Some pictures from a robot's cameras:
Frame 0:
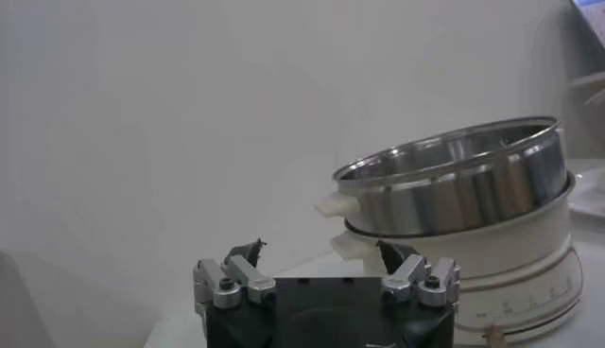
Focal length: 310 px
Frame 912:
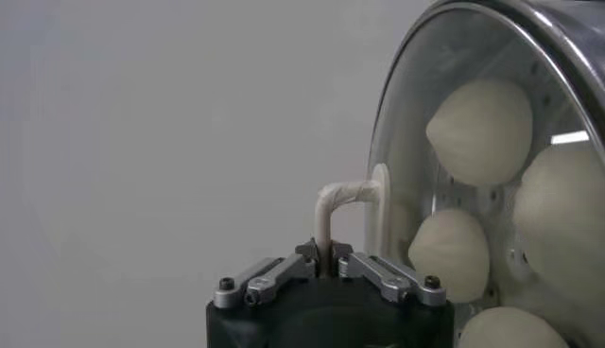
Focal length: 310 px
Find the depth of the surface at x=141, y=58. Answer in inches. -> 21.0in
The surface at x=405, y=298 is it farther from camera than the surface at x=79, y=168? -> no
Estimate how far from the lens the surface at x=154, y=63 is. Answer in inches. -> 21.0in
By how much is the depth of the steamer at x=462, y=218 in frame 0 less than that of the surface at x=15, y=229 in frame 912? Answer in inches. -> 7.1in
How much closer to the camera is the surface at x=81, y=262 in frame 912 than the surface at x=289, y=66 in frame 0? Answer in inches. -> 8.4in
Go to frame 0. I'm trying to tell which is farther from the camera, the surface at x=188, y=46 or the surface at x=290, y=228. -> the surface at x=290, y=228
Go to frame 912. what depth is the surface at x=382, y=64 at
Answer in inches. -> 21.7in
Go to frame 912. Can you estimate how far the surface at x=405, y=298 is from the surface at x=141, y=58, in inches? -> 22.4in
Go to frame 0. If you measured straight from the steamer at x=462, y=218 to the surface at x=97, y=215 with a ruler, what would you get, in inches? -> 25.5in
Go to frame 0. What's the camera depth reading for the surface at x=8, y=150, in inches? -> 22.1in
